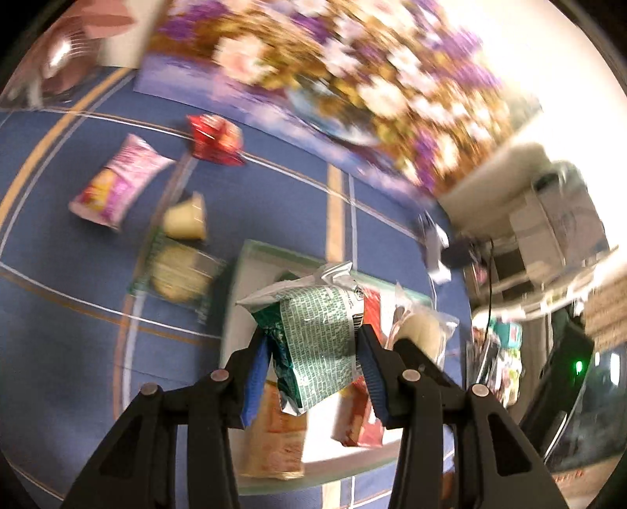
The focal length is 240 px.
Is it the spot at [272, 409] or the spot at [427, 188] that's closer to the camera? The spot at [272, 409].
Does the spot at [296, 318] appear closer to the camera than the spot at [175, 105] in this picture? Return a boolean. True
Could you figure out which of the spot at [471, 249] and the spot at [381, 399] is farther away? The spot at [471, 249].
Report the depth value at the spot at [237, 151]. I need it in cm. About 24.4 centimeters.
